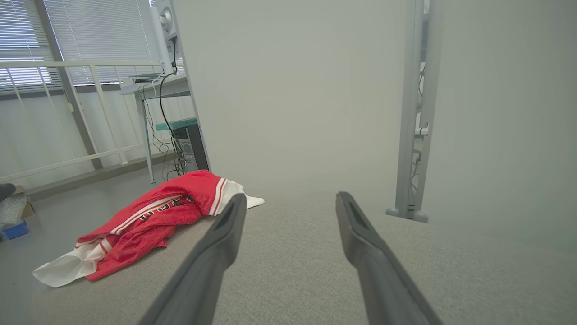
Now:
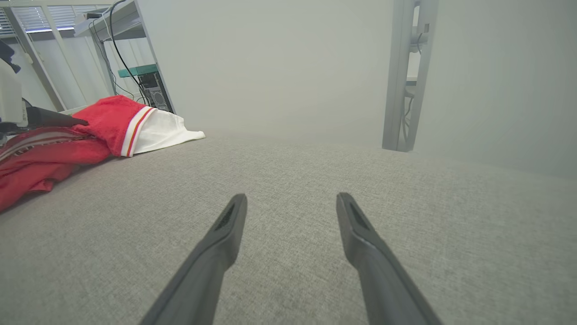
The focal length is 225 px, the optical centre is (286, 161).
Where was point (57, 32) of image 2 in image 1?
[99, 86]
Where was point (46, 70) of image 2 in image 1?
[84, 118]
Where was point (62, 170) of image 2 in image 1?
[172, 231]
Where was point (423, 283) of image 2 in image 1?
[439, 311]
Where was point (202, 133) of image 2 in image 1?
[262, 200]
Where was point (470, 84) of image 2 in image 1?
[463, 165]
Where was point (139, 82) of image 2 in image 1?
[173, 134]
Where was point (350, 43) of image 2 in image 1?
[368, 129]
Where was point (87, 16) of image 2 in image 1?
[136, 80]
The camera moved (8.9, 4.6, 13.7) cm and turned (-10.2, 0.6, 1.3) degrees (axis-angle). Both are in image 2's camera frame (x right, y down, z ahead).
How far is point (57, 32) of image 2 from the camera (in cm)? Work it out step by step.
Match in image 1: (99, 86)
Lens distortion: too large to triangulate
Depth ≈ 165.4 cm
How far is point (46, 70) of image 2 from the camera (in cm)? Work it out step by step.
Match in image 1: (84, 118)
Lens distortion: too large to triangulate
Depth ≈ 168.9 cm
